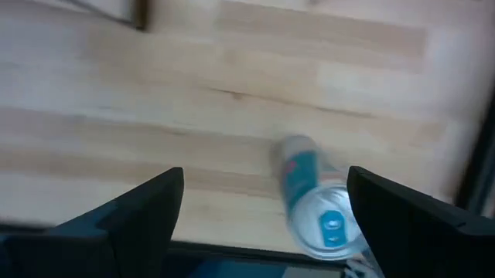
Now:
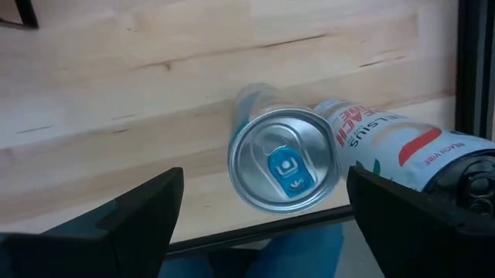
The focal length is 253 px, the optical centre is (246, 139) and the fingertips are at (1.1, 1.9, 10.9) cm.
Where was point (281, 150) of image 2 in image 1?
[332, 211]
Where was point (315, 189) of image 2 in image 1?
[344, 247]
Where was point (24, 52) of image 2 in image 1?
[128, 48]
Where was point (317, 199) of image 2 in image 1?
[343, 254]
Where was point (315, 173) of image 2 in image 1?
[349, 236]
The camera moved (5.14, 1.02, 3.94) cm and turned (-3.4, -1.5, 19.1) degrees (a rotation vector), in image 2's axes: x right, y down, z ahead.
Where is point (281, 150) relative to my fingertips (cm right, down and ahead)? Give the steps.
Match in image 1: (332, 211)
Lens distortion: small
Without the rotation = (332, 211) rotated by (3.4, 1.5, -19.1) degrees = (355, 163)
Disparity in x = 355 - 281 = 74 px
Pixels from centre = 355 - 246 = 109 px
Depth = (focal length * move right - pixels from centre * move ahead) / disparity = (253 * 5.14 - 109 * 3.94) / 74 = (1300.42 - 429.46) / 74 = 870.96 / 74 = 11.8 cm
Right of the camera = (x - centre x) * depth / focal length = (281 - 246) * 11.8 / 253 = 1.6 cm
Down from the camera = (y - centre y) * depth / focal length = (150 - 139) * 11.8 / 253 = 0.5 cm
From the fingertips = (right, down, depth) - fingertips = (1.6, 0.5, 11.8) - (1.1, 1.9, 10.9) = (0.5, -1.4, 0.9) cm
Between the fingers? maybe
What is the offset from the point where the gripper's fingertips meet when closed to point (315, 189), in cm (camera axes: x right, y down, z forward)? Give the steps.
Match in image 1: (344, 247)
Lens distortion: small
Without the rotation = (344, 247) rotated by (3.4, 1.5, -19.1) degrees = (377, 193)
Disparity in x = 377 - 315 = 62 px
Pixels from centre = 377 - 246 = 131 px
Depth = (focal length * move right - pixels from centre * move ahead) / disparity = (253 * 5.14 - 131 * 3.94) / 62 = (1300.42 - 516.14) / 62 = 784.28 / 62 = 12.6 cm
Right of the camera = (x - centre x) * depth / focal length = (315 - 246) * 12.6 / 253 = 3.4 cm
Down from the camera = (y - centre y) * depth / focal length = (189 - 139) * 12.6 / 253 = 2.5 cm
From the fingertips = (right, down, depth) - fingertips = (3.4, 2.5, 12.6) - (1.1, 1.9, 10.9) = (2.3, 0.6, 1.7) cm
Between the fingers? maybe
